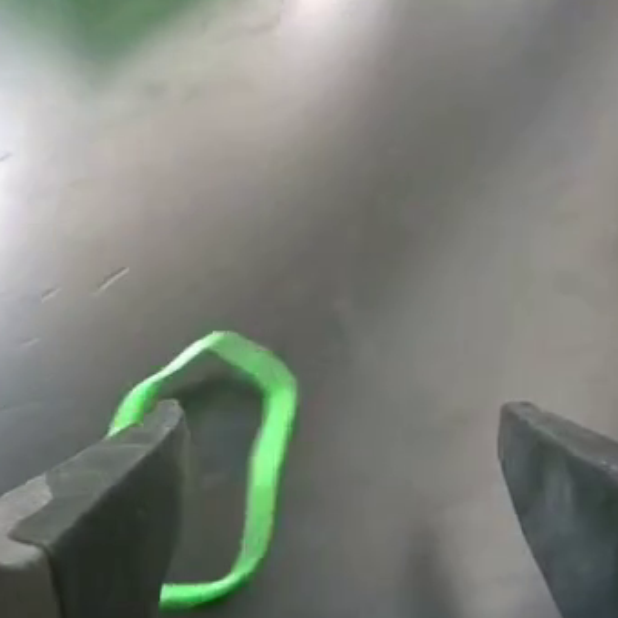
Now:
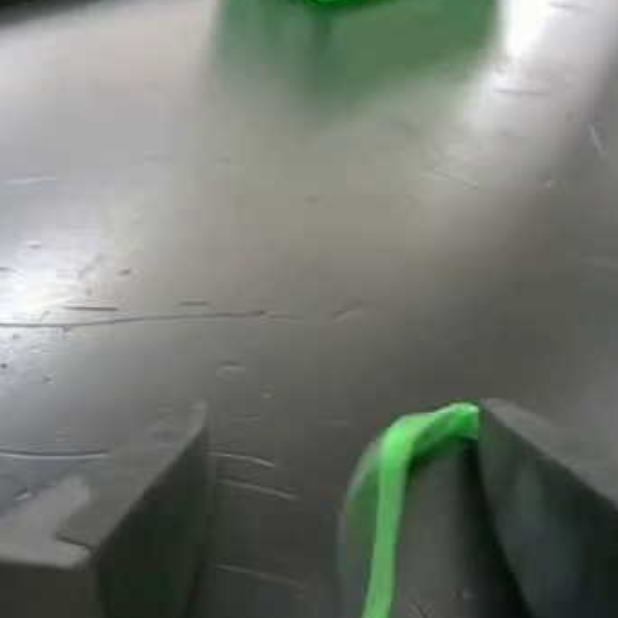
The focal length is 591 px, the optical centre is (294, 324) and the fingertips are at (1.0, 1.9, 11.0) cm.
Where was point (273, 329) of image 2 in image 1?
[58, 304]
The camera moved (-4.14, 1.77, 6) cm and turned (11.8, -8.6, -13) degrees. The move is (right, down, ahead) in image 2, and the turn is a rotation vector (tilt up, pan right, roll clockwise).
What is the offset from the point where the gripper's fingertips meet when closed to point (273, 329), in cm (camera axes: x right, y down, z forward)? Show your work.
Same point in image 1: (58, 304)
Lens distortion: small
Corrected for the turn = (58, 304) rotated by (-11.8, 8.6, 13) degrees = (151, 383)
Parallax in x = 151 - 273 = -122 px
Pixels from centre = 151 - 294 = -143 px
Depth = (focal length * move right - pixels from centre * move ahead) / parallax = (591 * (-4.14) - (-143) * 6) / (-122) = (-2446.74 - (-858)) / (-122) = -1588.74 / (-122) = 13.0 cm
Right of the camera = (x - centre x) * depth / focal length = (273 - 294) * 13.0 / 591 = -0.5 cm
Down from the camera = (y - centre y) * depth / focal length = (329 - 324) * 13.0 / 591 = 0.1 cm
From the fingertips = (right, down, depth) - fingertips = (-0.5, 0.1, 13.0) - (1.0, 1.9, 11.0) = (-1.5, -1.8, 2.0) cm
Between the fingers? no
